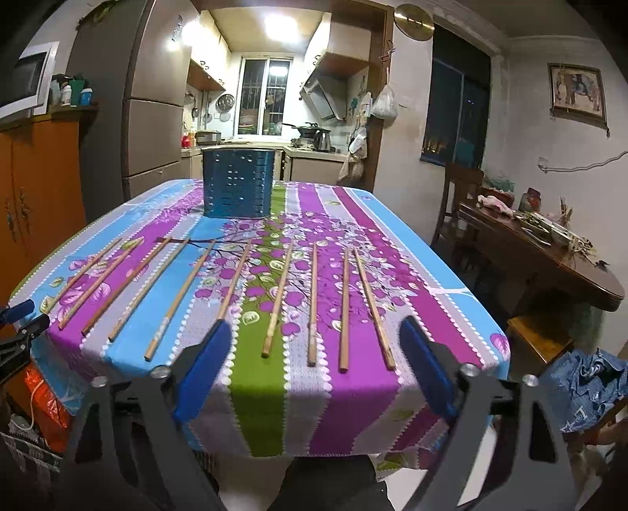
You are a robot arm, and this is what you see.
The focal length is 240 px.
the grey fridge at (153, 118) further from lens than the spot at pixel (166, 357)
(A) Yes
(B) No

A

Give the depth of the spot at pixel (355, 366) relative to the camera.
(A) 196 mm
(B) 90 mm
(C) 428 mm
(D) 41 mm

A

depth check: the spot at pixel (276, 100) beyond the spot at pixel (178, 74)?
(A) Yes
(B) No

A

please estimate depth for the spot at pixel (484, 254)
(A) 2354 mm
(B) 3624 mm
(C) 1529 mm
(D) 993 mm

D

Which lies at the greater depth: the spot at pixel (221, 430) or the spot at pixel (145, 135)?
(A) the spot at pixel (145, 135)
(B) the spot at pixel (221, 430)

A

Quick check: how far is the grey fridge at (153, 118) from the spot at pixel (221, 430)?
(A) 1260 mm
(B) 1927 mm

A

